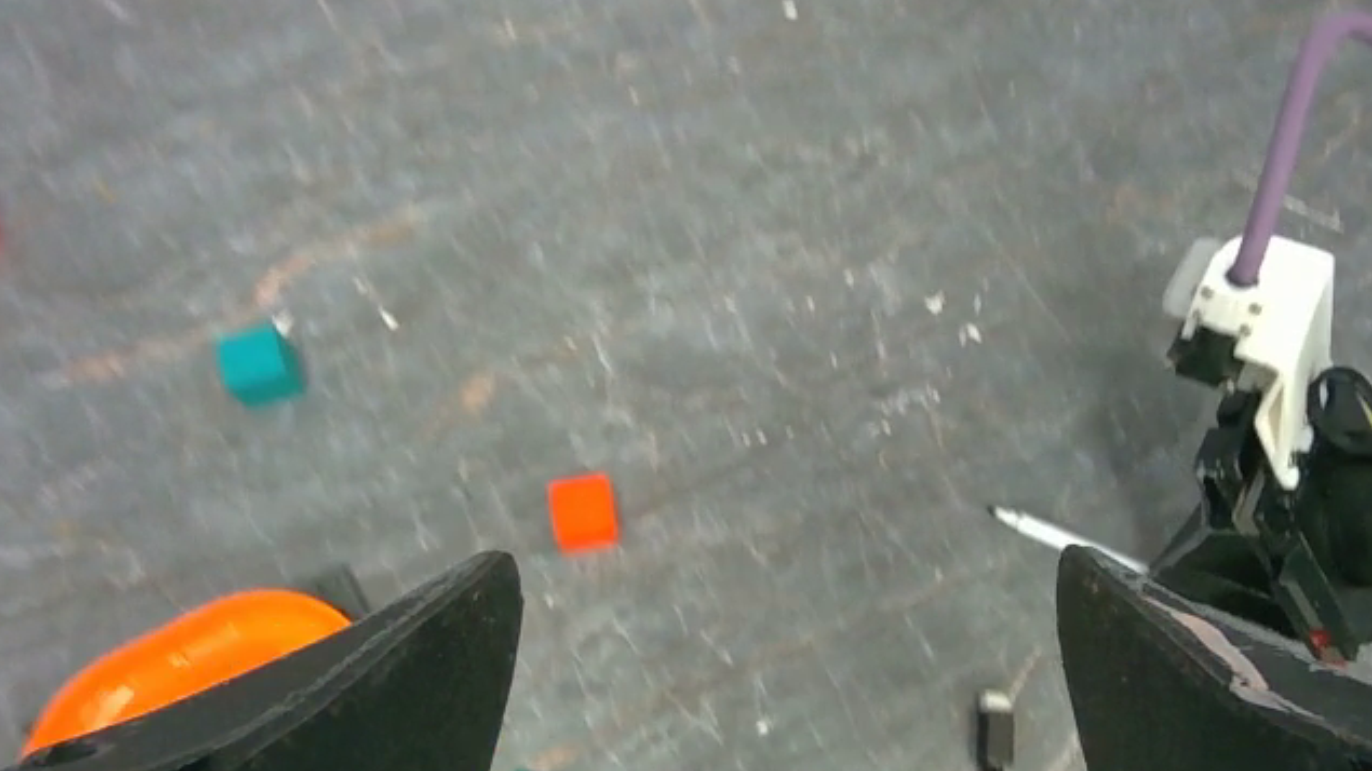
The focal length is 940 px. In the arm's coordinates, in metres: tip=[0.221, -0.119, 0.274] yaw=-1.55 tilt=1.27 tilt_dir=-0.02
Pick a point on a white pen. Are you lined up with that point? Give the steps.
White pen: pixel (1027, 523)
Where the gripper would land if lowered vertically: (711, 738)
Gap right in the picture ≈ 0.147 m
Gap up in the picture ≈ 0.099 m
Picture right, in the arm's axes = (cos(yaw), sin(yaw)) = (cos(-1.55), sin(-1.55)) = (0.021, -1.000)
Picture up, in the arm's axes = (-sin(yaw), cos(yaw)) = (1.000, 0.021)
Move = gap right * picture right + gap up * picture up = 0.147 * (0.021, -1.000) + 0.099 * (1.000, 0.021) = (0.102, -0.145) m
Goal = tip + move = (0.221, -0.119) + (0.102, -0.145) = (0.323, -0.264) m
Distance to move = sqrt(0.102^2 + (-0.145)^2) = 0.177 m
Lined up (within 0.02 m)? 0.177 >= 0.02, so no
